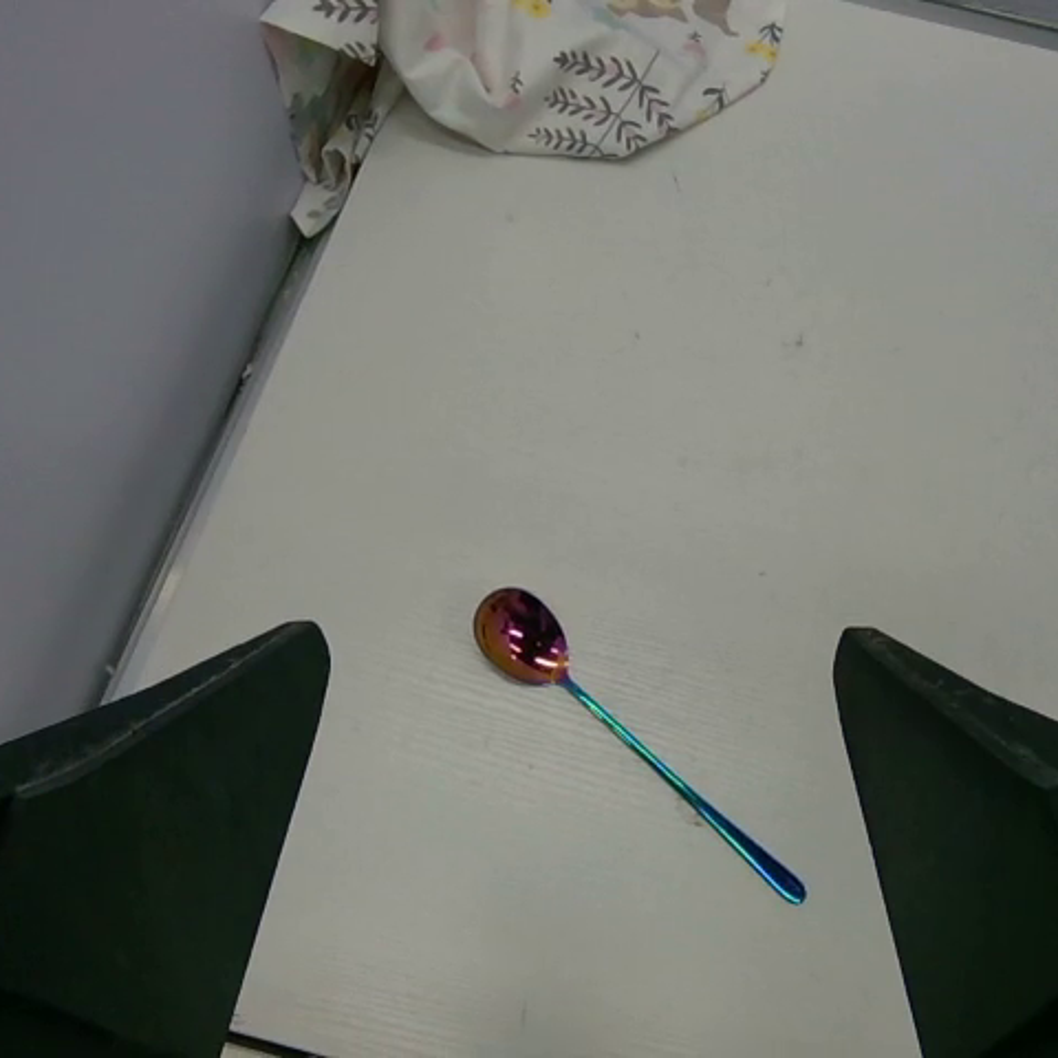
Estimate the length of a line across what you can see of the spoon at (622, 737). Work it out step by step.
True size ≈ 20.3 cm
Edges: (484, 600), (785, 900)
Size in pixels = √((785 - 484)² + (900 - 600)²) = 425 px
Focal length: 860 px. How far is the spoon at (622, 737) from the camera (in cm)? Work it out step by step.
Depth = focal length · true size / size in pixels = 860 · 20.3 / 425 = 41.1 cm
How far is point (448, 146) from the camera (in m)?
0.54
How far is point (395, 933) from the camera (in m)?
0.39
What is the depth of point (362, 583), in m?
0.45
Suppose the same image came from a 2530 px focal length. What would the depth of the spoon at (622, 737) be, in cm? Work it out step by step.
Depth = focal length · true size / size in pixels = 2530 · 20.3 / 425 = 120.8 cm
